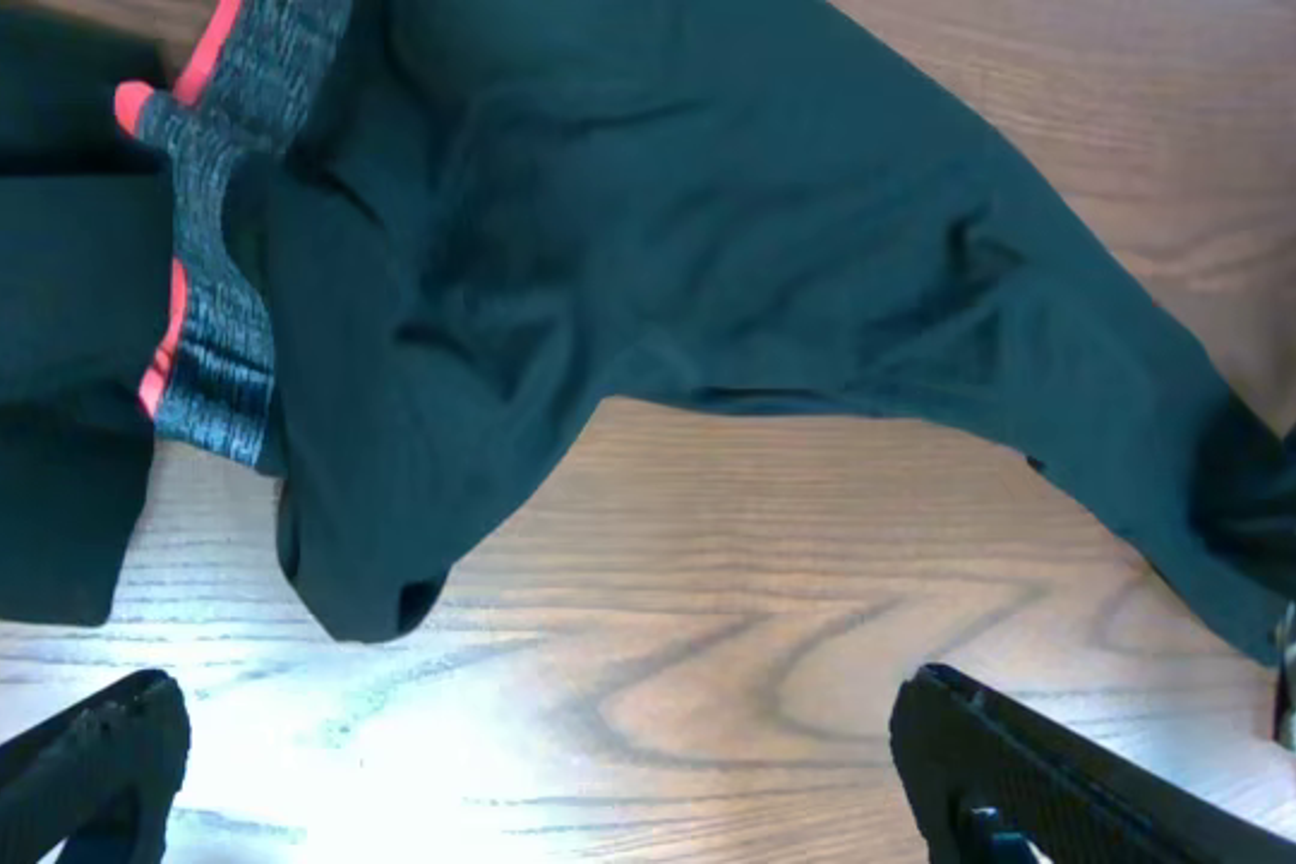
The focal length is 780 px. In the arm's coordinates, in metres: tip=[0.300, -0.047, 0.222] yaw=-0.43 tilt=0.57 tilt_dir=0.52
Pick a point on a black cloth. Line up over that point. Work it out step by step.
Black cloth: pixel (658, 200)
Going straight down, the gripper lands at: (344, 524)
Gap right in the image: about 0.142 m
Gap up in the image: about 0.140 m
Image right, in the arm's axes = (cos(yaw), sin(yaw)) = (cos(-0.43), sin(-0.43)) = (0.909, -0.417)
Image up, in the arm's axes = (-sin(yaw), cos(yaw)) = (0.417, 0.909)
Move = gap right * image right + gap up * image up = 0.142 * (0.909, -0.417) + 0.140 * (0.417, 0.909) = (0.187, 0.068) m
Goal = tip + move = (0.300, -0.047) + (0.187, 0.068) = (0.487, 0.021) m
Distance to move = sqrt(0.187^2 + 0.068^2) = 0.199 m
Lined up already (within 0.02 m)? 0.199 >= 0.02, so no
